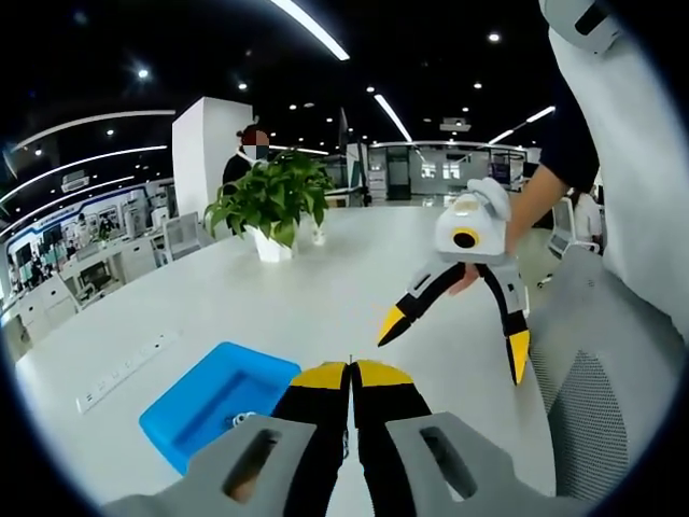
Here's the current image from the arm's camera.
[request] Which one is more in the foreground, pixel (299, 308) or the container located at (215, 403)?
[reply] The container located at (215, 403).
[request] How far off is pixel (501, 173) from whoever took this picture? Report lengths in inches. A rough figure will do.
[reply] About 184 inches.
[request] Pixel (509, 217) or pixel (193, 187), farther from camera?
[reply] Pixel (193, 187).
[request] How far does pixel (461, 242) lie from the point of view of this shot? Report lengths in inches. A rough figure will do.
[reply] About 8 inches.
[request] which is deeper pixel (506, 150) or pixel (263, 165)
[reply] Pixel (506, 150).
